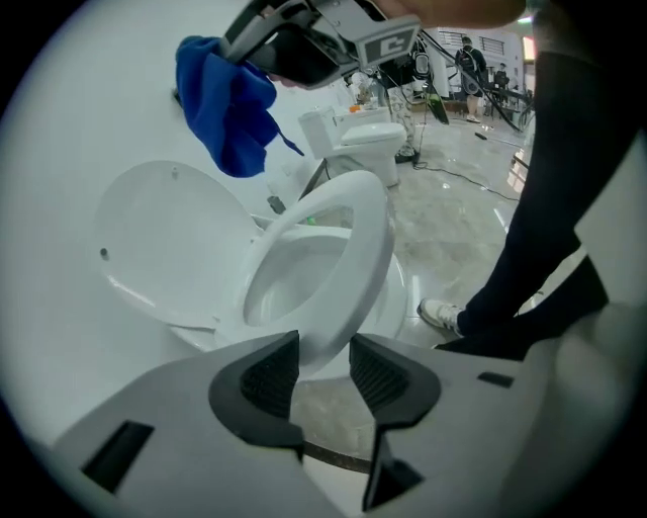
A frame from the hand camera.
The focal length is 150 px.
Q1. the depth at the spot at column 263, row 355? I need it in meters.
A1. 0.073 m

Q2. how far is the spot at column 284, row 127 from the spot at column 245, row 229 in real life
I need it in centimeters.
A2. 111.3 cm

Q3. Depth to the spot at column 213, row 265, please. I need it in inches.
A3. 13.8 in

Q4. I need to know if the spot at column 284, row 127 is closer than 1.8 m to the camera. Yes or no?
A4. yes

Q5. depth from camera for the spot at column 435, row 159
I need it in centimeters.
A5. 111.5 cm

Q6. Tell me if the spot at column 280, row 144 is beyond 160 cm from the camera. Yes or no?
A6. no

